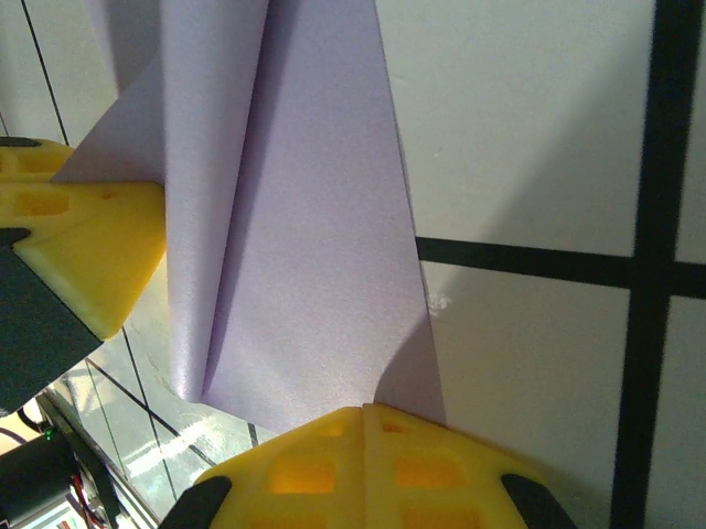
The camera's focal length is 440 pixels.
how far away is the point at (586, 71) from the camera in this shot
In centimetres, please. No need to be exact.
The z-distance from the camera to the point at (586, 71) is 5 cm.
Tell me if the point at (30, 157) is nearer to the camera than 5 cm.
No
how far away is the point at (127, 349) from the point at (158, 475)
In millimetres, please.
The straight-line distance between the point at (158, 475) and the point at (127, 349) is 85 mm.
